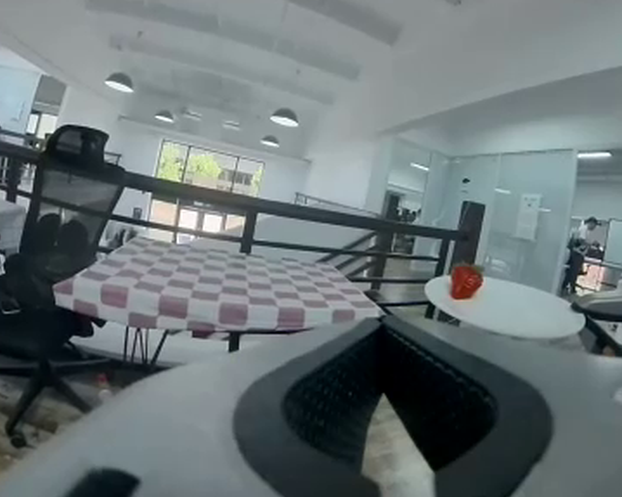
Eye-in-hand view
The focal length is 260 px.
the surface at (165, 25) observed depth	12.7 feet
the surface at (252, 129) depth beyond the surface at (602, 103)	17.2 feet
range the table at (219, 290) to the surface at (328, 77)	18.1 feet
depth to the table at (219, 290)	3.2 feet
